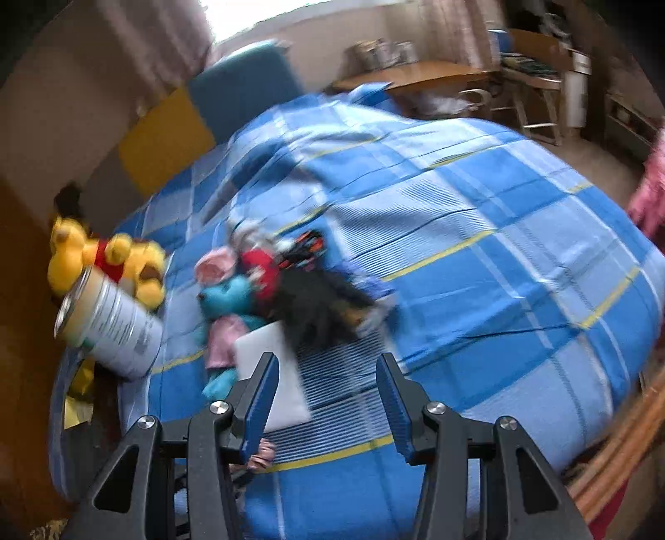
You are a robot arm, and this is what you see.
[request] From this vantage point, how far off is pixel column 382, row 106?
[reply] 0.630 m
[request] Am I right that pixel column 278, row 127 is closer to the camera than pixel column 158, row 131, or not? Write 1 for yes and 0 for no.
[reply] 1
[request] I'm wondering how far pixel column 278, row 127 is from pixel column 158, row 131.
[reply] 0.568 m
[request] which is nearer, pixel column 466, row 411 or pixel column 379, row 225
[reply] Pixel column 466, row 411
